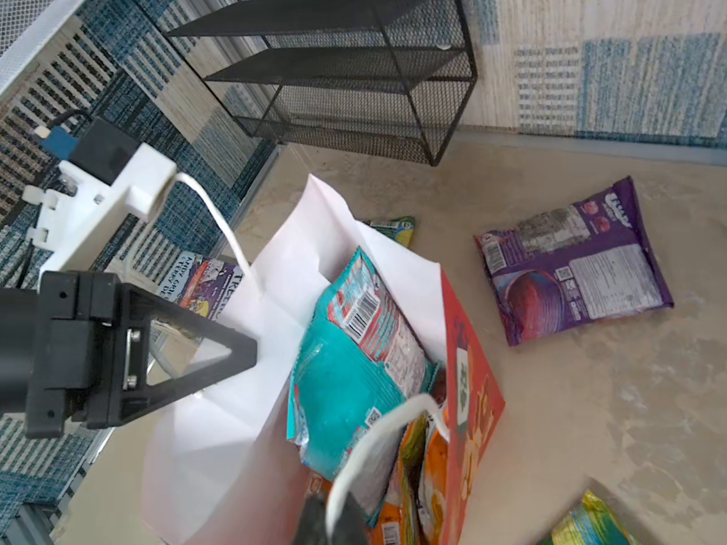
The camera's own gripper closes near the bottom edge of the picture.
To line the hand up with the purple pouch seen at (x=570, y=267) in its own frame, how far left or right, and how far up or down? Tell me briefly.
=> It's 9.5 inches to the right and 3.2 inches down.
